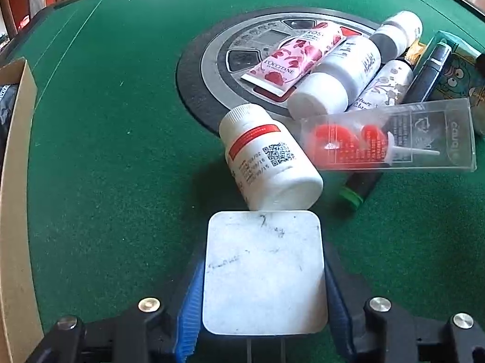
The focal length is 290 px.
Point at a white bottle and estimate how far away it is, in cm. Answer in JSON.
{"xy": [274, 176], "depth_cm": 11.1}
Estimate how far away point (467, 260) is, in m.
0.12
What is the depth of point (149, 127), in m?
0.17
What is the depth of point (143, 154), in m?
0.16
